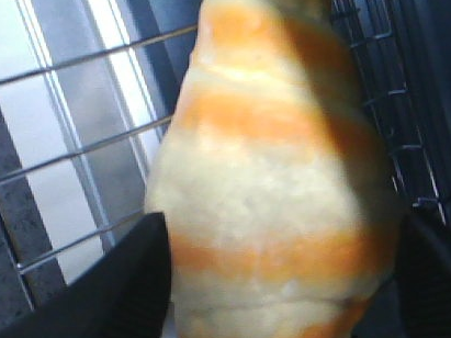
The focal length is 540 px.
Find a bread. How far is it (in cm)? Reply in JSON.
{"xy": [271, 182], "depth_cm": 11.7}
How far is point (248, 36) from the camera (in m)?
0.134
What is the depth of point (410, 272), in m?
0.115
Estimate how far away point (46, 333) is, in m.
0.072
